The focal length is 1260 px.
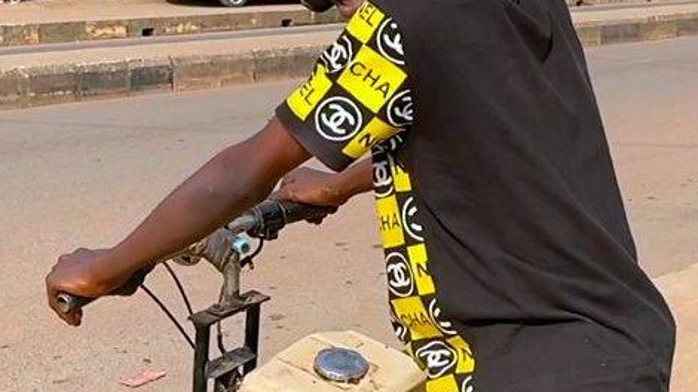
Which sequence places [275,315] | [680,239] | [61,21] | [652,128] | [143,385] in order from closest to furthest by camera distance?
[143,385] < [275,315] < [680,239] < [652,128] < [61,21]

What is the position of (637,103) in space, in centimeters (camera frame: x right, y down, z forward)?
(252, -81, 1091)

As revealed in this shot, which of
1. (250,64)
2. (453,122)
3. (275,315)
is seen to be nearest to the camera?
(453,122)

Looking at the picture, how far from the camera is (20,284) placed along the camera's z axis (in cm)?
525

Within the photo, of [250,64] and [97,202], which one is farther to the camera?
[250,64]

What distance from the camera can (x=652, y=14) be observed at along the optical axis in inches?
793

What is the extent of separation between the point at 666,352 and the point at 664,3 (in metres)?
24.4

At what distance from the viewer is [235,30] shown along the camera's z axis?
61.9ft

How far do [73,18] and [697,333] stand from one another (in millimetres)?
15912

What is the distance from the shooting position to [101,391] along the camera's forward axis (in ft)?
13.5

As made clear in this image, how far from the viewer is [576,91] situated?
5.51ft

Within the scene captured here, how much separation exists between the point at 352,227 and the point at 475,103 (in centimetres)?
489

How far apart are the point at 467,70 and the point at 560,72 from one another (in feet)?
0.57

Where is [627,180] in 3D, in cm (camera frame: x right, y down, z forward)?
(170, -10, 766)

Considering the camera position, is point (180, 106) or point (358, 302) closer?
point (358, 302)

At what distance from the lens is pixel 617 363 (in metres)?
1.63

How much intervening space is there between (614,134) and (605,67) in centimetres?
464

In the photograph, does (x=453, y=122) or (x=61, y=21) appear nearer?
(x=453, y=122)

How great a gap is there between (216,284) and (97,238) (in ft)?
2.75

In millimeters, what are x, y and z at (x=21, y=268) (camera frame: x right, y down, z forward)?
(-1419, 312, 5485)

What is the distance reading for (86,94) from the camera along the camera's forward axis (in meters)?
11.2

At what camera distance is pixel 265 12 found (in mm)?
20623

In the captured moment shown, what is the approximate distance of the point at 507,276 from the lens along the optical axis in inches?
63.2
